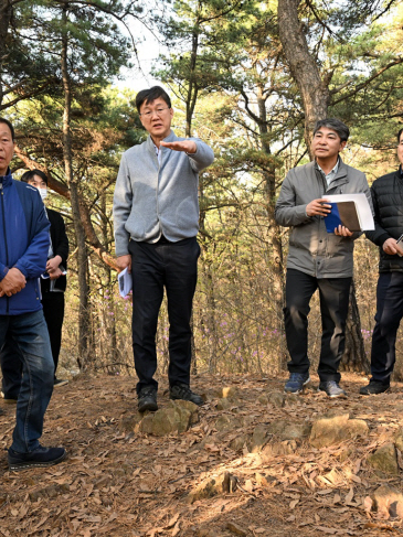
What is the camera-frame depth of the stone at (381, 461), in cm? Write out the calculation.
Edges: (386, 442), (386, 475)
Actual size parallel to the image plane ≈ 19.2 cm
Size in the image = 475 - 442 = 33 px
Focal length ≈ 520 px
Distance from the camera = focal length · actual size / size in the image = 520 · 19.2 / 33 = 302.5 cm
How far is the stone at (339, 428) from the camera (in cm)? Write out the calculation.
Edges: (309, 437), (368, 426)
Actual size parallel to the image plane ≈ 39.0 cm
Size in the image = √((368 - 309)² + (437 - 426)²) = 60 px
Distance from the camera = focal length · actual size / size in the image = 520 · 39.0 / 60 = 338.0 cm
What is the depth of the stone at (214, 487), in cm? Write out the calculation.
Edges: (186, 502), (236, 477)
Actual size parallel to the image plane ≈ 31.7 cm
Size in the image = √((236 - 186)² + (502 - 477)²) = 56 px
Distance from the camera = focal length · actual size / size in the image = 520 · 31.7 / 56 = 294.4 cm
